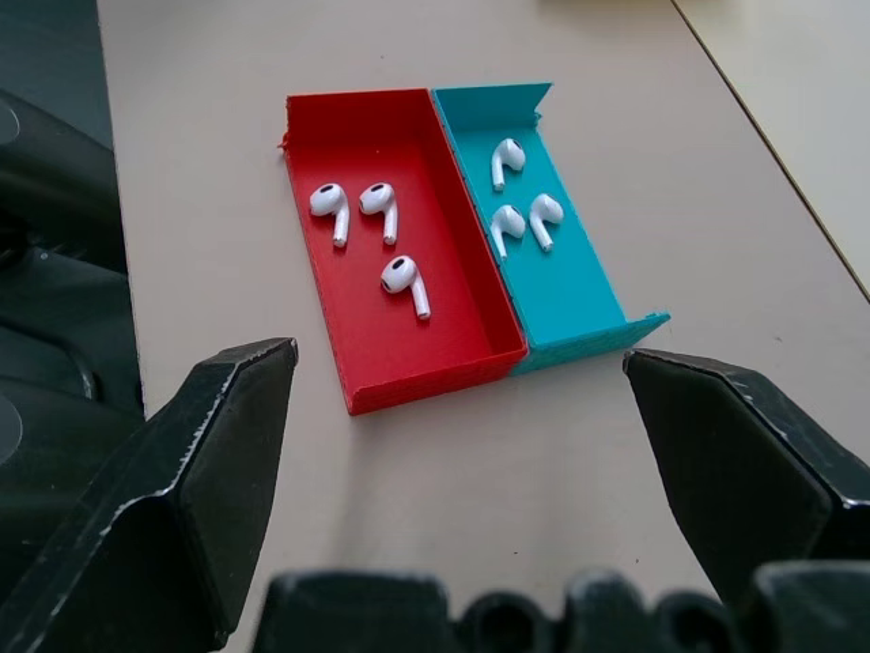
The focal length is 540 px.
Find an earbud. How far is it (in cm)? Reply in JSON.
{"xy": [400, 272], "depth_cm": 24.2}
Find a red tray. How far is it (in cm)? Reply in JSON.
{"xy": [355, 142], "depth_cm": 28.0}
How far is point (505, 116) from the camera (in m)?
0.302
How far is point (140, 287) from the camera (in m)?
0.229
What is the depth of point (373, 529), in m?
0.204
